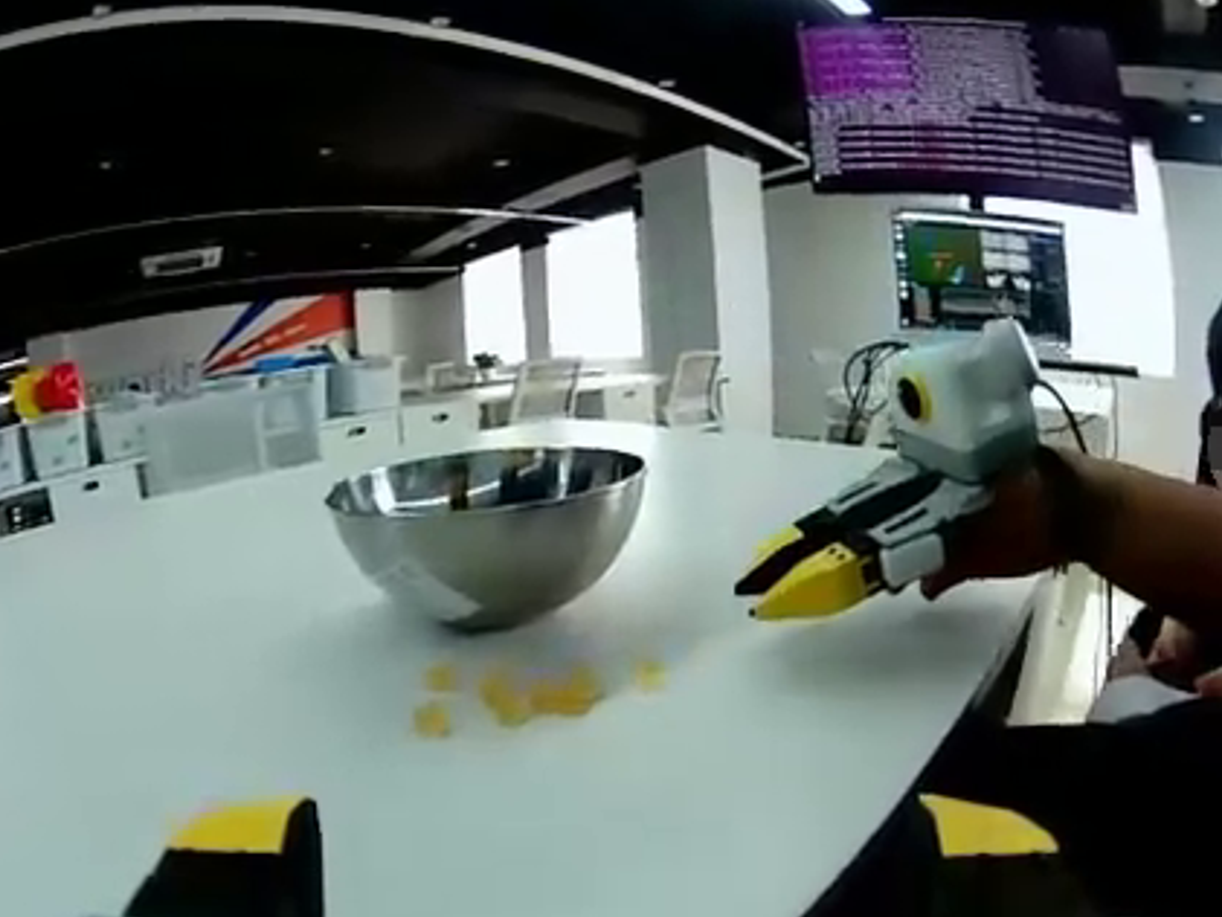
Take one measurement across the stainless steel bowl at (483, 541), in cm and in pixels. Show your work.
Actual size: about 15.6 cm
Opposite edges: (346, 547), (627, 532)
Size in the image = sqrt((627 - 346)^2 + (547 - 532)^2) = 281 px
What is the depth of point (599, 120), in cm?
375.4
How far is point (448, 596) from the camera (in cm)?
31.1
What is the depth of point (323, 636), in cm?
36.1
